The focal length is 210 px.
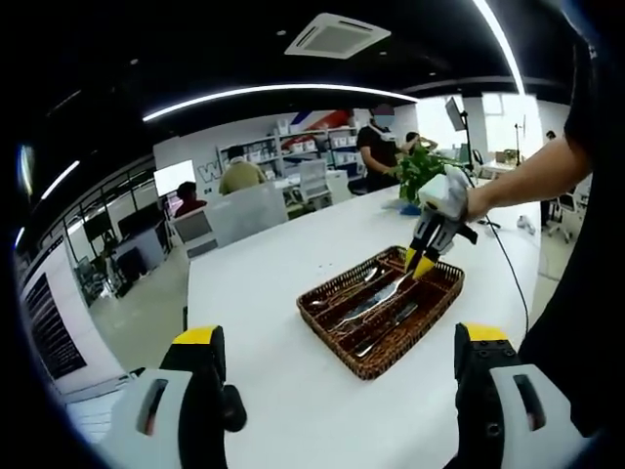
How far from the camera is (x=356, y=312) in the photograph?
453 mm

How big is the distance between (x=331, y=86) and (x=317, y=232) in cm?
432.4

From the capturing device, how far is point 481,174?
2.525 meters

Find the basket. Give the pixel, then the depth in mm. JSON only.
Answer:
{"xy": [330, 339], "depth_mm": 348}

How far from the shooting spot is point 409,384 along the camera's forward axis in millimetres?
268

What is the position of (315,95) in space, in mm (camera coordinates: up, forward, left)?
(4009, 4660, 433)

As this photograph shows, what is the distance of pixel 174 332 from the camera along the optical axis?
1473mm

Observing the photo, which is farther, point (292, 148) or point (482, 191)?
point (292, 148)

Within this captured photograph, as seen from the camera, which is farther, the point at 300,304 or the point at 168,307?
the point at 168,307

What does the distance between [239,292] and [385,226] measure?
0.651m

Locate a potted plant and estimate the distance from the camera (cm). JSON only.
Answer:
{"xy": [420, 172], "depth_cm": 78.0}

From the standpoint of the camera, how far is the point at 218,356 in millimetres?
81

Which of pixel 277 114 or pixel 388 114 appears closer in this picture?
pixel 388 114

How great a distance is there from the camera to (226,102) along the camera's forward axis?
11.777 ft

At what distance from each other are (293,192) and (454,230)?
2.980 metres

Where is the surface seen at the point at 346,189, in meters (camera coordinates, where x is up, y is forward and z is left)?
(0.822, 3.214, -0.233)

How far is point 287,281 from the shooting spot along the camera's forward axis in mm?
626

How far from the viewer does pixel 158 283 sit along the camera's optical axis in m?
2.419

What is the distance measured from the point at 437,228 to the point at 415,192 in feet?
1.749
